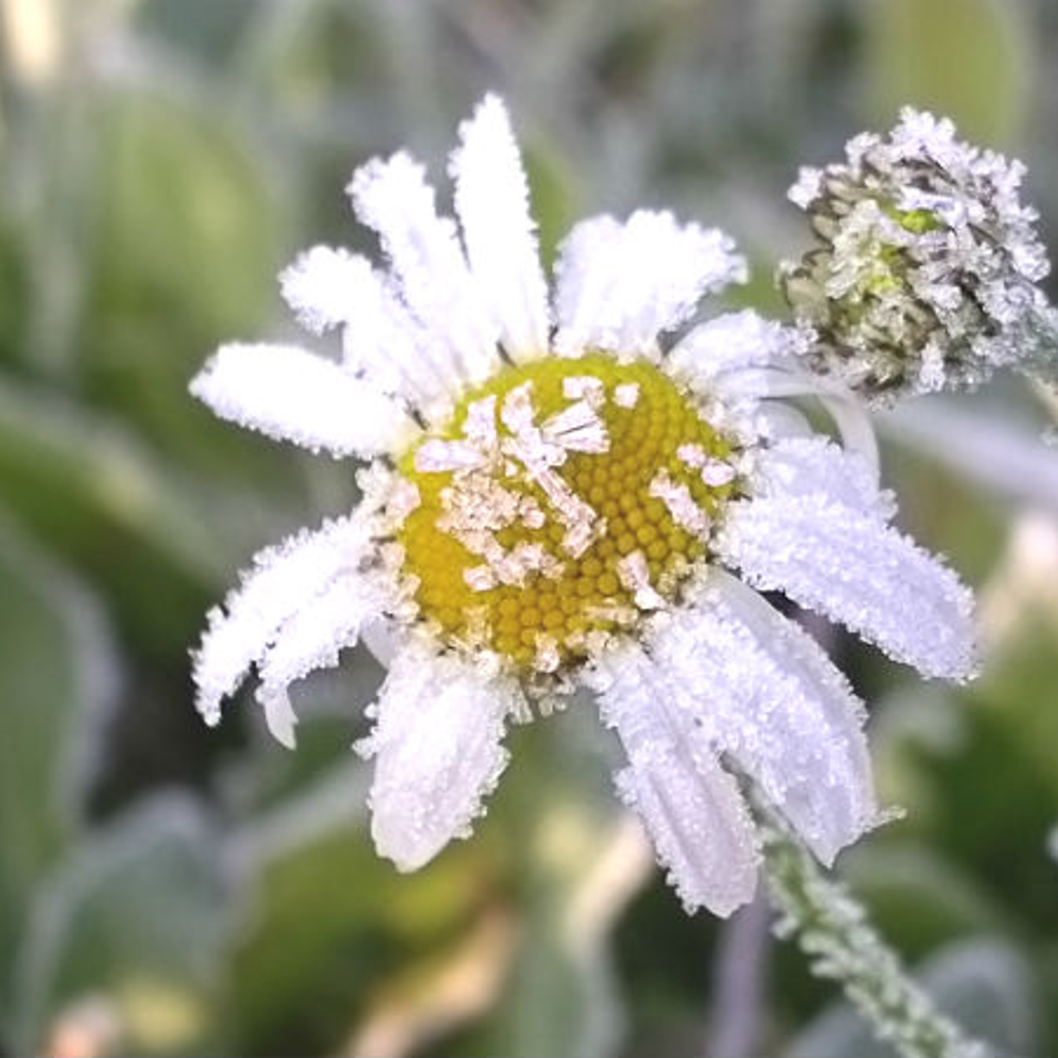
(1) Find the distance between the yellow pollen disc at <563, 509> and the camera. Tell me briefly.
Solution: 0.085m from the camera.
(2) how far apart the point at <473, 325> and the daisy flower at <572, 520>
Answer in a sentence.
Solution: It's about 0.008m.
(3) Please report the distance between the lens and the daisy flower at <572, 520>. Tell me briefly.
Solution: Estimated at 0.085m.
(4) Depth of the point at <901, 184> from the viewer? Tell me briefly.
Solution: Roughly 0.081m.
